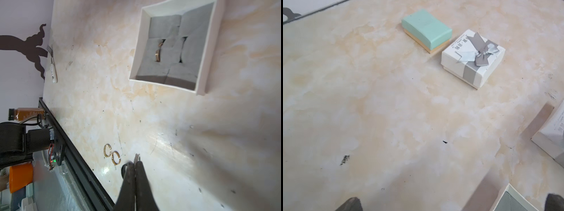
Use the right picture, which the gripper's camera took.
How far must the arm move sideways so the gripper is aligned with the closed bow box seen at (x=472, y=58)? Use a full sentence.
The lateral shift required before the jaws line up with the closed bow box seen at (x=472, y=58) is 3.2 centimeters right.

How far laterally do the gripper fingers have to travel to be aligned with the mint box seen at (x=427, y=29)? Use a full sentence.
Compared with the fingertips, the mint box seen at (x=427, y=29) sits off to the side by 4.2 centimeters left.

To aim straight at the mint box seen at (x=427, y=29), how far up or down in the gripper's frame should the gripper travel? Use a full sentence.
In the wrist view, the vertical jog that puts the tool tip in line with the mint box seen at (x=427, y=29) is 4.0 centimeters up.

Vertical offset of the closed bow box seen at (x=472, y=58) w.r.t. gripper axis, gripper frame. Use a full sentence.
Viewed through the wrist-mounted camera, the closed bow box seen at (x=472, y=58) is displaced vertically from the gripper's boresight by 1.0 centimeters up.

